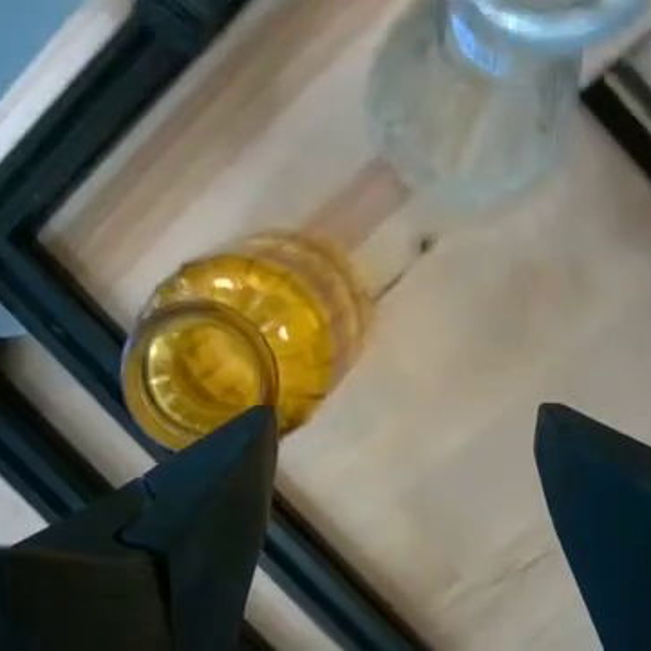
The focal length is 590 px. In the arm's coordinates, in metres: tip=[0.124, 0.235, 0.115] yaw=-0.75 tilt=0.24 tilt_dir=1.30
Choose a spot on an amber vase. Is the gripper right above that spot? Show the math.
Amber vase: at (232, 353)
Spot straight below the gripper: (424, 335)
Offset right in the image ≈ -0.042 m
Offset up in the image ≈ 0.010 m (measured in the arm's xy plane; from this camera angle, the point appears below the landing spot)
Image right, in the arm's axes = (cos(yaw), sin(yaw)) = (cos(-0.75), sin(-0.75)) = (0.732, -0.682)
Image up, in the arm's axes = (-sin(yaw), cos(yaw)) = (0.682, 0.732)
Move = offset right × image right + offset up × image up = -0.042 × (0.732, -0.682) + 0.010 × (0.682, 0.732) = (-0.024, 0.036) m
Target = tip + move = (0.124, 0.235) + (-0.024, 0.036) = (0.100, 0.271) m
Distance to move = √((-0.024)² + 0.036²) = 0.043 m
Lined up (within 0.02 m)? 0.043 ≥ 0.02, so no
